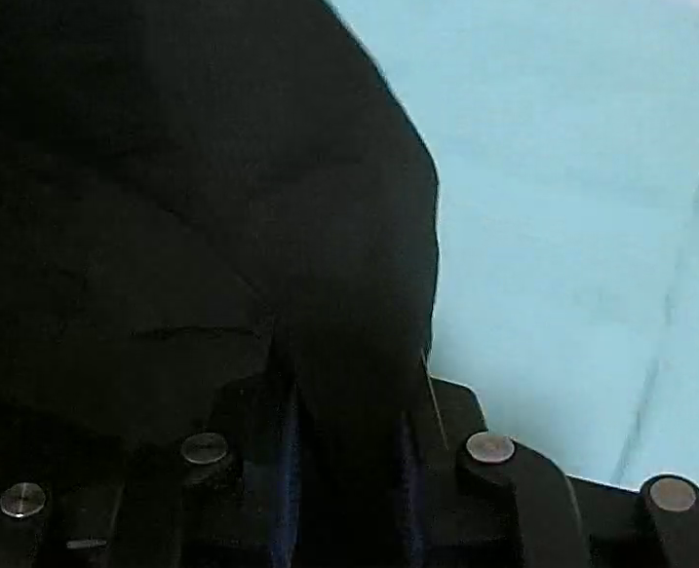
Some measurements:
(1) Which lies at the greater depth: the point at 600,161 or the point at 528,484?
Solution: The point at 600,161
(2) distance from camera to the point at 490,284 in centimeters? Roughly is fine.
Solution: 34 cm
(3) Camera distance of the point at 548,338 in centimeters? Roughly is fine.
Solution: 32 cm
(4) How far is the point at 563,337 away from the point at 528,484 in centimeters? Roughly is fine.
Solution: 26 cm
